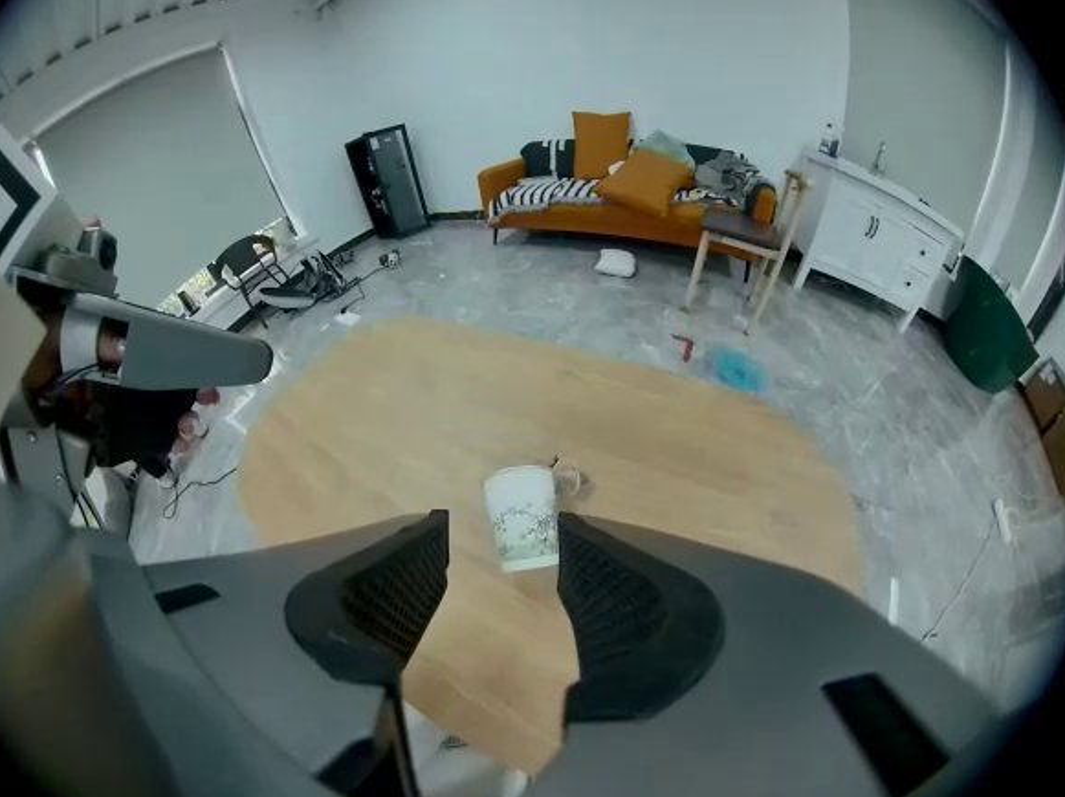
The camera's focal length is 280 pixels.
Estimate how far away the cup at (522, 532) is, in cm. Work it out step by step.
Physical size ≈ 8.9 cm
Edges: (518, 465), (525, 570)
Size in the image = √((525 − 518)² + (570 − 465)²) = 105 px
Depth = focal length × physical size / size in the image = 280 × 8.9 / 105 = 23.7 cm
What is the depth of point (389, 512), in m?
0.30
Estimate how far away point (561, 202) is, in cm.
140.6
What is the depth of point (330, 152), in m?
2.00
